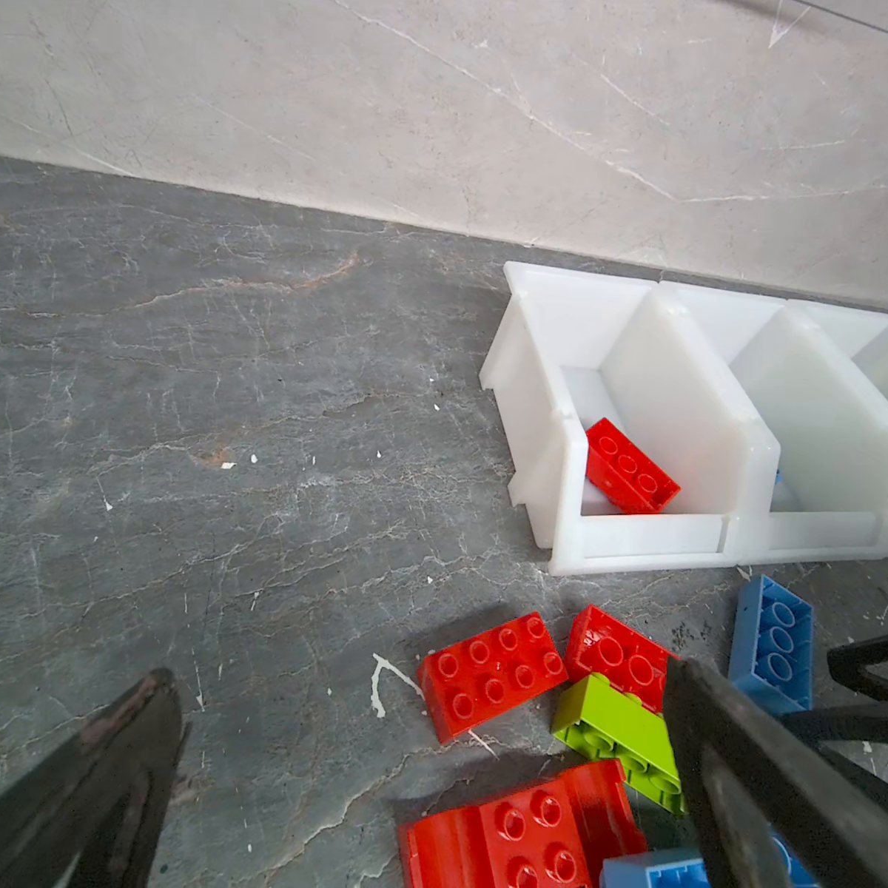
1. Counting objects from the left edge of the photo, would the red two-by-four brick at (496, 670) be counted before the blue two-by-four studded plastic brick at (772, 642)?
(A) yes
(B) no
A
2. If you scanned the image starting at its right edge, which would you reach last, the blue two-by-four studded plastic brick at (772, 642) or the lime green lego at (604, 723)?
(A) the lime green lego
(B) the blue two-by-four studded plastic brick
A
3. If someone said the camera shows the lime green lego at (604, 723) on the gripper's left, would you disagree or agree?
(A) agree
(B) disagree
B
